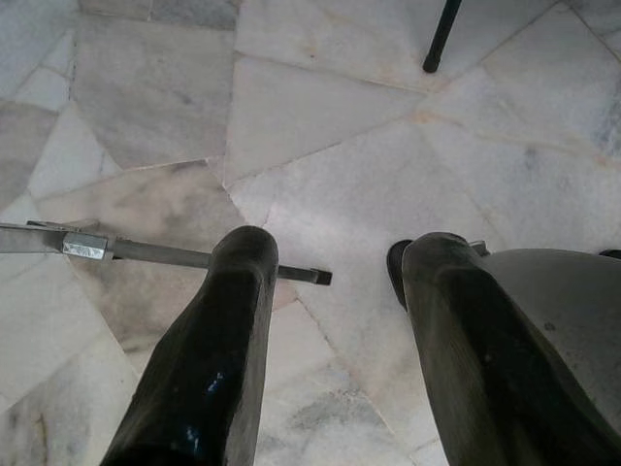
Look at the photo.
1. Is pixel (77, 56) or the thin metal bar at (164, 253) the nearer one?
Pretty sure it's the thin metal bar at (164, 253).
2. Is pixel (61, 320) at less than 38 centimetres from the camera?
no
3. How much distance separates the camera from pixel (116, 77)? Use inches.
Somewhere near 26.2 inches.
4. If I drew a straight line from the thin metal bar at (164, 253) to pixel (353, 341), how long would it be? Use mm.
About 323 millimetres apart.
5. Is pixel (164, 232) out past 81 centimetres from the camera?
no
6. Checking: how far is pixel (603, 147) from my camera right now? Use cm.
57.7 centimetres, roughly.
